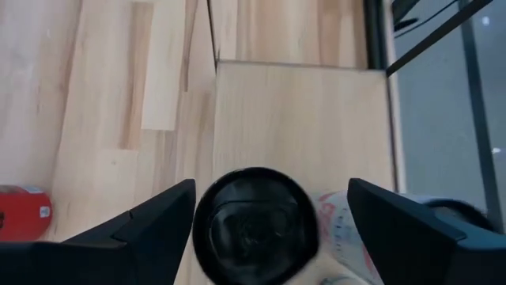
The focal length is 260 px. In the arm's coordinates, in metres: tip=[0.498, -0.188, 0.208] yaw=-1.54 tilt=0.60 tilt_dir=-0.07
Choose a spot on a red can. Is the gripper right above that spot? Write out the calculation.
Red can: at (25, 203)
Going straight down, the gripper lands at: (247, 200)
Error right in the picture ≈ -0.221 m
Error up in the picture ≈ -0.005 m
Picture right, in the arm's axes = (cos(yaw), sin(yaw)) = (cos(-1.54), sin(-1.54)) = (0.031, -1.000)
Picture up, in the arm's axes = (-sin(yaw), cos(yaw)) = (1.000, 0.031)
Move = error right * picture right + error up * picture up = -0.221 * (0.031, -1.000) + (-0.005) * (1.000, 0.031) = (-0.012, 0.221) m
Goal = tip + move = (0.498, -0.188) + (-0.012, 0.221) = (0.486, 0.033) m
Distance to move = sqrt((-0.012)^2 + 0.221^2) = 0.221 m
Lined up (within 0.02 m)? 0.221 >= 0.02, so no
